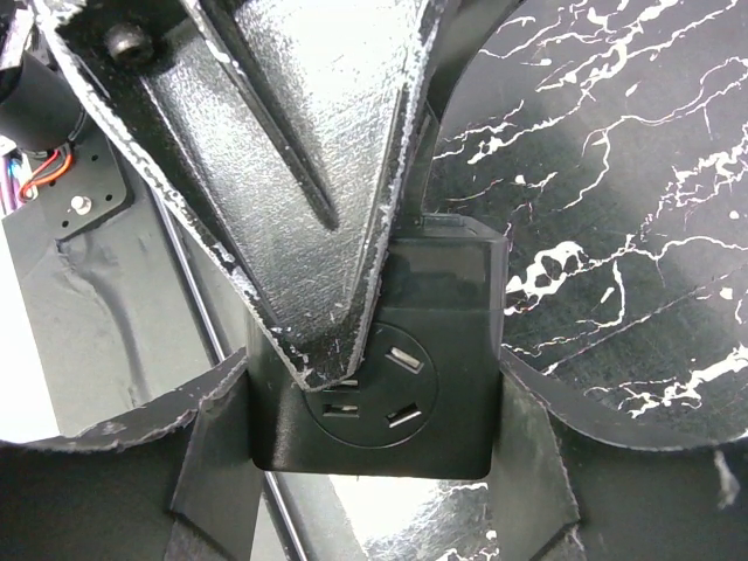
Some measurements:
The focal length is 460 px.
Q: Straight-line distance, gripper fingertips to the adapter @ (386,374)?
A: 0.048 m
